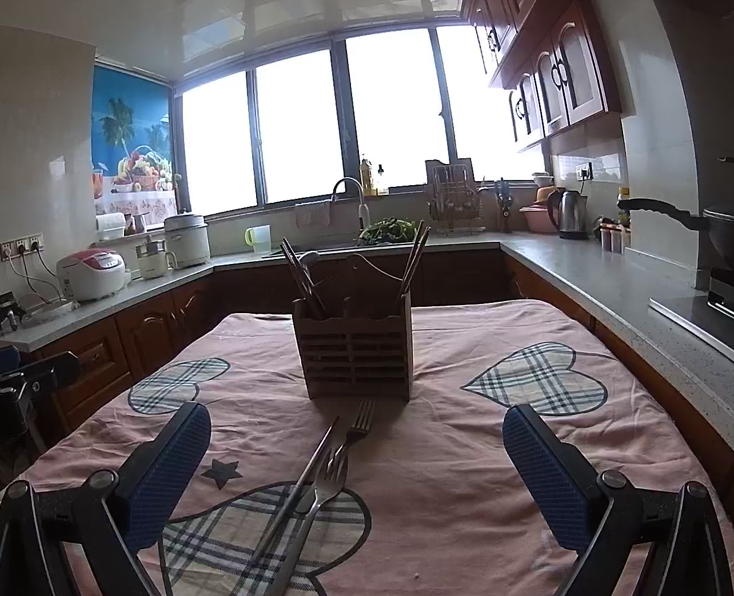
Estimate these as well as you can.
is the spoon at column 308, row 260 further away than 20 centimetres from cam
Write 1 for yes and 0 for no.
1
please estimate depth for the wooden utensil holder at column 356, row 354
From the lens, the wooden utensil holder at column 356, row 354 is about 44.1 centimetres away.
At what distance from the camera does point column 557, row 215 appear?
The z-distance from the camera to point column 557, row 215 is 146.1 centimetres.
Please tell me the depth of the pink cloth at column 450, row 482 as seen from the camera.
Looking through the camera, the pink cloth at column 450, row 482 is about 28.2 centimetres away.
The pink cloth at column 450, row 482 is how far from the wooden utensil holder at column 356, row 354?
The wooden utensil holder at column 356, row 354 and the pink cloth at column 450, row 482 are 20.6 centimetres apart.
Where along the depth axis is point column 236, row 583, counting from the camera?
From the viewpoint of this photo, point column 236, row 583 is 18.7 centimetres away.
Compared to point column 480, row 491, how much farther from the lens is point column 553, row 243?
Point column 553, row 243 is farther from the camera than point column 480, row 491 by 102.1 centimetres.
